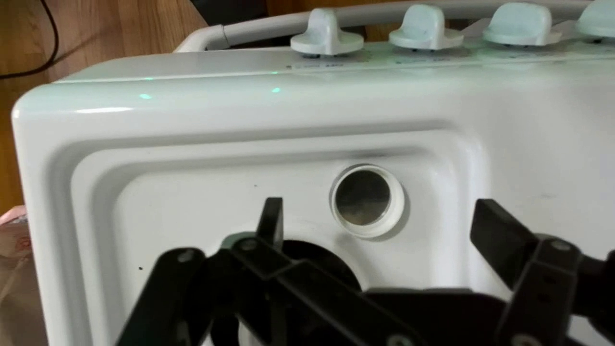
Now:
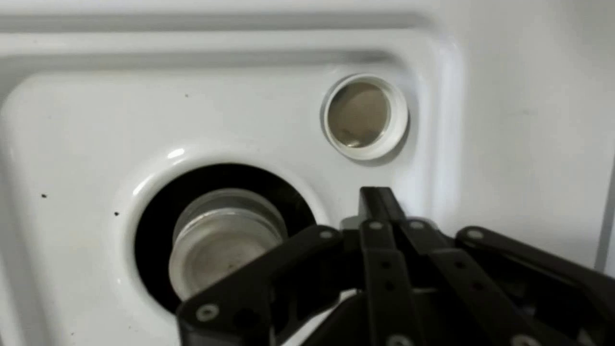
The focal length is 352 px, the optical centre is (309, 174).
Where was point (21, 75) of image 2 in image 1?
[134, 175]
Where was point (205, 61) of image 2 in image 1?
[270, 160]
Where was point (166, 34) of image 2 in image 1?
[243, 143]
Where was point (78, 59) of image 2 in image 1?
[177, 163]
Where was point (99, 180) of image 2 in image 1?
hidden
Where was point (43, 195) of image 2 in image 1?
[140, 267]
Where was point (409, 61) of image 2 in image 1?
[438, 154]
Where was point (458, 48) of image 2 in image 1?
[479, 145]
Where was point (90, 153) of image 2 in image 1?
[178, 233]
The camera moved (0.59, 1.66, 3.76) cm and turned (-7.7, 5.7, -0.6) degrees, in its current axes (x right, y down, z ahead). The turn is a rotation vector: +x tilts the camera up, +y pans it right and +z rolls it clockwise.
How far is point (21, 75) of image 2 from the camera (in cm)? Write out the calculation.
Same point in image 1: (134, 175)
Lens distortion: small
Without the rotation = (134, 175) rotated by (7.7, -5.7, 0.6) degrees = (86, 124)
Disparity in x = 86 - 21 = 65 px
Pixels from centre = 86 - 309 = -223 px
Depth = (focal length * move right - pixels from centre * move ahead) / disparity = (352 * 0.59 - (-223) * 3.76) / 65 = (207.68 - (-838.48)) / 65 = 1046.16 / 65 = 16.1 cm
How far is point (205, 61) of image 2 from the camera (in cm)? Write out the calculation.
Same point in image 1: (270, 160)
Lens distortion: small
Without the rotation = (270, 160) rotated by (7.7, -5.7, 0.6) degrees = (234, 111)
Disparity in y = 111 - 61 = 50 px
Pixels from centre = 111 - 174 = -63 px
Depth = (focal length * move down - pixels from centre * move ahead) / disparity = (352 * 1.66 - (-63) * 3.76) / 50 = (584.32 - (-236.88)) / 50 = 821.2 / 50 = 16.4 cm
